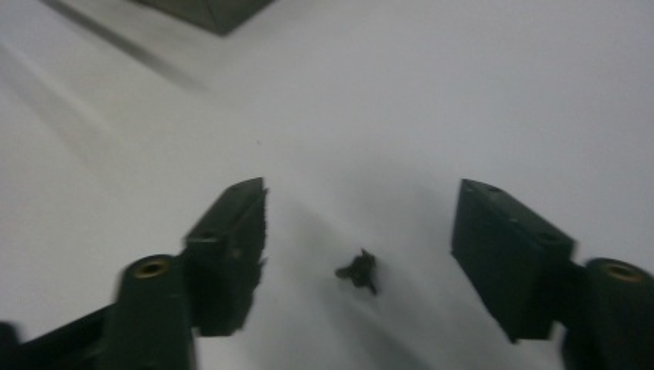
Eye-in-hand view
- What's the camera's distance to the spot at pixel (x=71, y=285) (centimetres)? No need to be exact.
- About 14 cm
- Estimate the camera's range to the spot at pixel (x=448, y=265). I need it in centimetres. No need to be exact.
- About 13 cm
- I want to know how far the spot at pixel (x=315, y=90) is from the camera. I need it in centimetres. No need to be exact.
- About 19 cm
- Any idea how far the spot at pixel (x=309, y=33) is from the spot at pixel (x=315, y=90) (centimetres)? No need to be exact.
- About 6 cm
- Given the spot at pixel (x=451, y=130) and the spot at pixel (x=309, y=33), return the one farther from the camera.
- The spot at pixel (x=309, y=33)
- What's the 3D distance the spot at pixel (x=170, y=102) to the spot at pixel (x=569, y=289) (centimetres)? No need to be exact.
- About 21 cm
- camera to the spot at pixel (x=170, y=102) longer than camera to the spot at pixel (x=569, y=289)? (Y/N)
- Y
